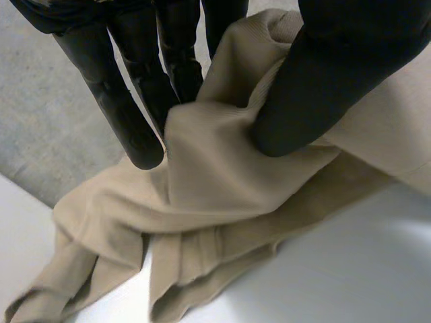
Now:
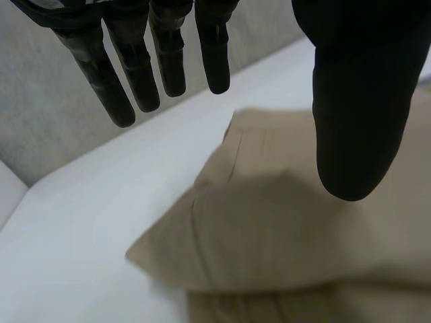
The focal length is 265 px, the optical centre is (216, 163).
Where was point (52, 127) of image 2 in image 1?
[83, 151]
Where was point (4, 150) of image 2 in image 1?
[40, 188]
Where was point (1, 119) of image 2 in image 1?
[30, 155]
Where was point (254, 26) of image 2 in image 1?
out of view
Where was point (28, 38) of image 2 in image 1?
[38, 56]
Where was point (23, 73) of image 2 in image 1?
[41, 98]
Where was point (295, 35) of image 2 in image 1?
out of view
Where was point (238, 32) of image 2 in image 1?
out of view
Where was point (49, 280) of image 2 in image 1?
out of view
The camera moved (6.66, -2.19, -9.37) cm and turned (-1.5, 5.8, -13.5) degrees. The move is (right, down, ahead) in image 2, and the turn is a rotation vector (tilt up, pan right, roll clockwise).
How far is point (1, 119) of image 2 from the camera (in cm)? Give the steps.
Match in image 1: (30, 155)
Lens distortion: small
Corrected for the turn = (30, 155) rotated by (1.5, -5.8, 13.5) degrees = (-5, 97)
Disparity in y = 97 - 119 = -22 px
Pixels from centre = 97 - 163 = -66 px
Depth = (focal length × move down - pixels from centre × move ahead) / disparity = (265 × (-2.19) - (-66) × (-9.37)) / (-22) = (-580.35 - 618.42) / (-22) = -1198.77 / (-22) = 54.5 cm
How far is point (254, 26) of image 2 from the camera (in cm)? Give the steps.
Match in image 1: out of view, so can't triangulate
Depth by eye ≈ 61.3 cm
